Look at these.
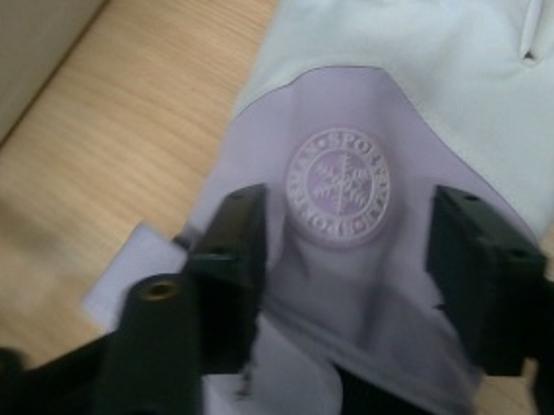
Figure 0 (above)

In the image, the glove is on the right.
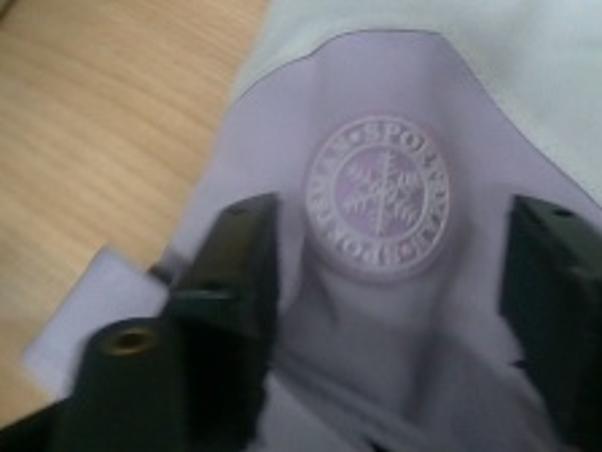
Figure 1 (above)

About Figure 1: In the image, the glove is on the right.
